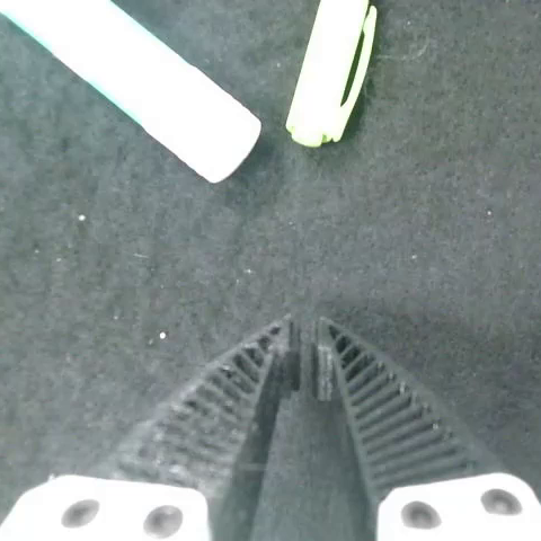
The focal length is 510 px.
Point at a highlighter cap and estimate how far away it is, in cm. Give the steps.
Position in the image: (331, 73)
Edge pixels: (302, 63), (364, 81)
Size in the image = √((364 - 302)² + (81 - 63)²) = 65 px
Actual size ≈ 1.8 cm
Depth = focal length × actual size / size in the image = 510 × 1.8 / 65 = 14.1 cm
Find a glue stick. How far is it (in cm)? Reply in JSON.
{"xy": [126, 85], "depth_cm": 13.6}
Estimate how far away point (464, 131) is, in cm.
14.9
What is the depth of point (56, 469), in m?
0.144
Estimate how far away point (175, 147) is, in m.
0.138
